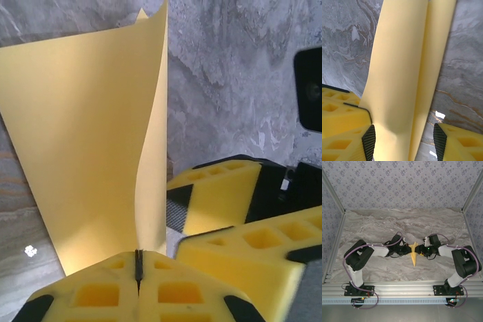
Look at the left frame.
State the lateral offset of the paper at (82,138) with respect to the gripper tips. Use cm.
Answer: left 2 centimetres
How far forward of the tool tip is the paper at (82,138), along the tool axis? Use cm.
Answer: approx. 3 centimetres
